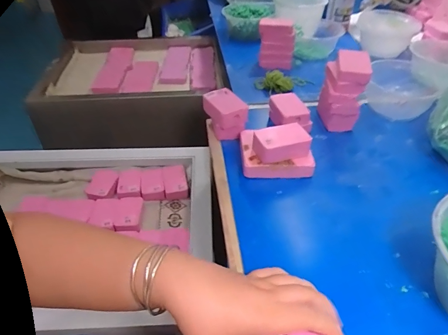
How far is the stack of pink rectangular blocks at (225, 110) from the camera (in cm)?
55.6
